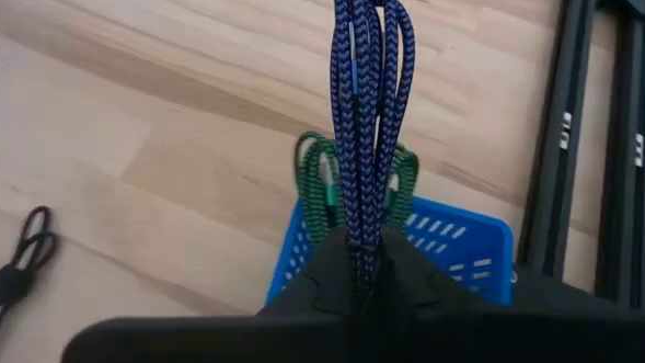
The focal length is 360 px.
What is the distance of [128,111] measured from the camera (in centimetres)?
25.7

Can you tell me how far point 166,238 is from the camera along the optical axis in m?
0.225

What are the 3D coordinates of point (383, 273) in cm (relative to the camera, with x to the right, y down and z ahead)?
(1.4, 2.0, 7.9)

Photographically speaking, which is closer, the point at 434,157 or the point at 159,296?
the point at 159,296

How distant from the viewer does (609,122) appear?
280 mm

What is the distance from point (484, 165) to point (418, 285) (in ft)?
0.718

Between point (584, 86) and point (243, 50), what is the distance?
266 millimetres

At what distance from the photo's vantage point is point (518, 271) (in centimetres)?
21.0

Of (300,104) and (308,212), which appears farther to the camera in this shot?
(300,104)

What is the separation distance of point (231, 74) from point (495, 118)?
8.20 inches

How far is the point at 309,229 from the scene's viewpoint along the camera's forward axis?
0.165 m

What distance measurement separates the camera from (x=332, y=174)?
0.538 ft

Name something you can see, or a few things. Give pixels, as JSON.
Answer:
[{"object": "green cable", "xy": [324, 178]}]

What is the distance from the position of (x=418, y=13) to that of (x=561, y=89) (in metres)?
0.131

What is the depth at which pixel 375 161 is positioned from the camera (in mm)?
100

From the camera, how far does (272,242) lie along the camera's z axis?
229mm

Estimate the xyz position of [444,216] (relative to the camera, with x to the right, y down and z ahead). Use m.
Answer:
(0.065, 0.019, 0.190)

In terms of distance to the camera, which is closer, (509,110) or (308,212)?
(308,212)
